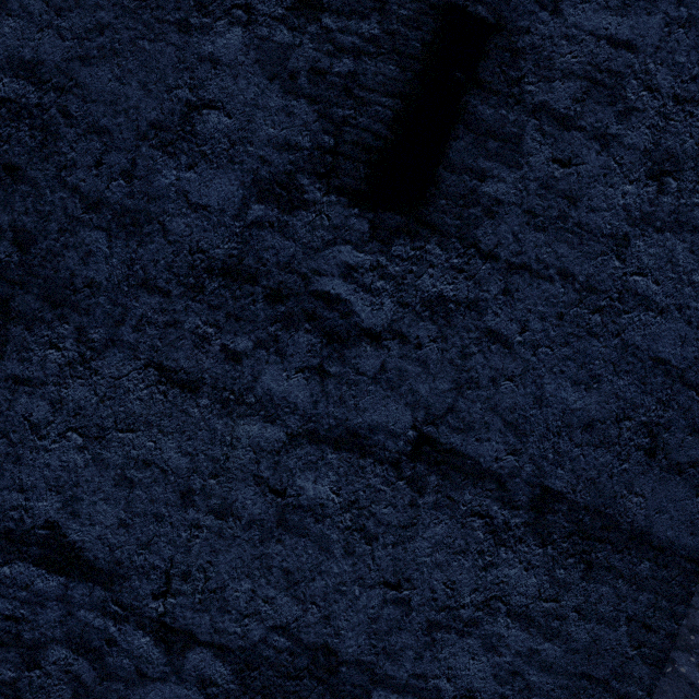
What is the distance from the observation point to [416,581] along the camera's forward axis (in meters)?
1.37

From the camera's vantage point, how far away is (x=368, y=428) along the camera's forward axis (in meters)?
1.37

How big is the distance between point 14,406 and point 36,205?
80cm

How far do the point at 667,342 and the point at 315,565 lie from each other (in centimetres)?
163

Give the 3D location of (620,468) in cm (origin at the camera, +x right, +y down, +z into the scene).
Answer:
(106, 46, 136)

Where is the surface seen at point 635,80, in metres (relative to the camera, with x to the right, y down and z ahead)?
(1.11, -1.05, 1.36)

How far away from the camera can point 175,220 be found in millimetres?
1376

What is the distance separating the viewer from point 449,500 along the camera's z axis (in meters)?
1.37

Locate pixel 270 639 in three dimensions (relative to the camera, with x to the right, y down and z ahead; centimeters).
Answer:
(-31, 114, 138)

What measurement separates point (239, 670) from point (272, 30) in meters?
2.52

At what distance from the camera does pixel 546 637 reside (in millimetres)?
1369

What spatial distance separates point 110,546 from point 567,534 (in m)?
1.80

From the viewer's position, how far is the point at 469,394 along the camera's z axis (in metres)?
1.37

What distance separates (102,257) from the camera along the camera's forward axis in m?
1.38

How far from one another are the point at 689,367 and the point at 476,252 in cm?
94

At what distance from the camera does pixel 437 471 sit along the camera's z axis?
1.37m

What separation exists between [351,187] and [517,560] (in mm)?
1601

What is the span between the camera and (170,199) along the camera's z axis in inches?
54.2
